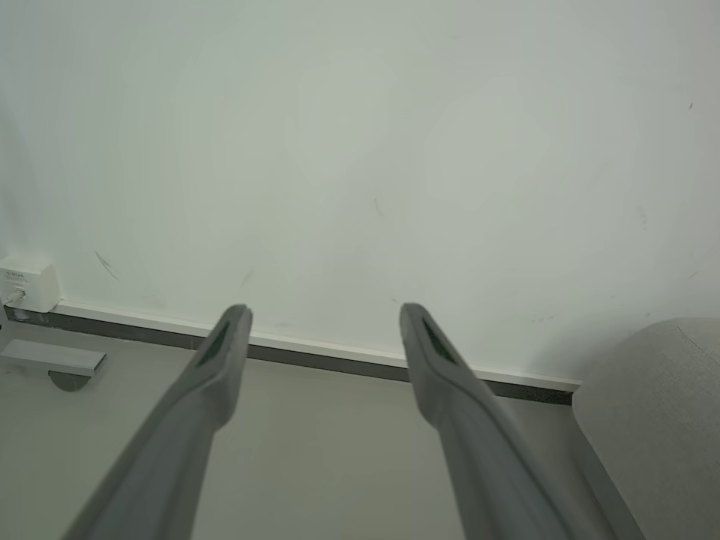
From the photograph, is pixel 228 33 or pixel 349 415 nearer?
pixel 228 33

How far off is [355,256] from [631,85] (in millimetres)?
462

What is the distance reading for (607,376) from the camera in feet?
2.034

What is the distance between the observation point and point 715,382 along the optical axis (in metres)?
0.485

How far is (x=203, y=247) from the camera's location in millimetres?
623

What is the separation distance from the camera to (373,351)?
0.761 m

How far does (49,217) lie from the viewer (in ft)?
1.892

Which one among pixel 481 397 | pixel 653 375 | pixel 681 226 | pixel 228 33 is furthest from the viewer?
pixel 681 226

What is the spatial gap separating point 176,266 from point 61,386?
29.3cm

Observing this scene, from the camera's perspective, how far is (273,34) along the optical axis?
0.481 metres

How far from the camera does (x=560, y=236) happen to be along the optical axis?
0.653 meters

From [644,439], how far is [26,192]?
1037 millimetres

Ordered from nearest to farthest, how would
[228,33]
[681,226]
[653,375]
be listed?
[228,33] → [653,375] → [681,226]

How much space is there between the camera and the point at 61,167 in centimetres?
53.8

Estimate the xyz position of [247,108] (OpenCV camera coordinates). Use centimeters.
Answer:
(-16.3, -23.5, 52.2)

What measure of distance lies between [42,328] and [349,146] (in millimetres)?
713

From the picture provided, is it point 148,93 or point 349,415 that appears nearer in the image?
point 148,93

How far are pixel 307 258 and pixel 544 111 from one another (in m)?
0.419

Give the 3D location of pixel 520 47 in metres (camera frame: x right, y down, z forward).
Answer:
(0.211, -0.294, 0.513)

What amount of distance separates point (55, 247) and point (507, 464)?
2.628 feet

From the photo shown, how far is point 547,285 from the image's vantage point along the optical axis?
700 millimetres

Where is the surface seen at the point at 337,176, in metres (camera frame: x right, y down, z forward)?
(-0.036, -0.145, 0.579)

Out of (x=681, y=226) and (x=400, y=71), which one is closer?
(x=400, y=71)
